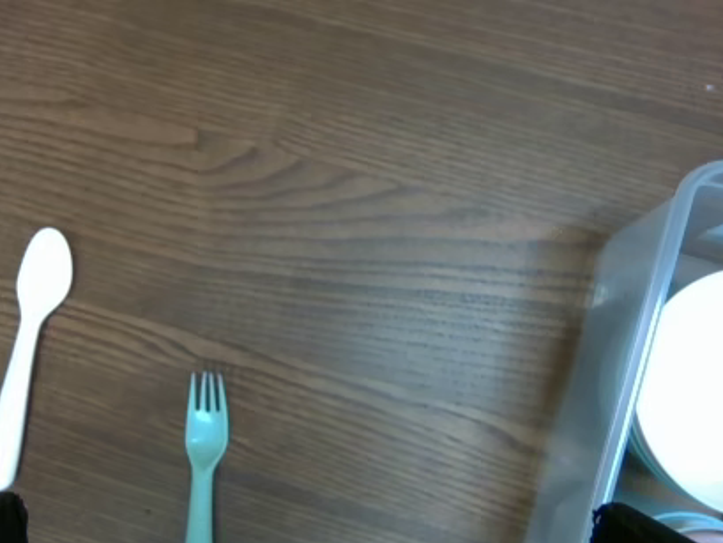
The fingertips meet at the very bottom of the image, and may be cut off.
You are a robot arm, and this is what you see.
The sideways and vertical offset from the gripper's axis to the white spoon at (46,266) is 6.4in to the left and 2.0in down.
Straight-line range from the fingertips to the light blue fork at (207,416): 9.9in.
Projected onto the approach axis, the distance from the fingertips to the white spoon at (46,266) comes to 10.0in.
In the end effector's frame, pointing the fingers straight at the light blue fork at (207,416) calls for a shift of 2.4in to the left and 5.0in down.
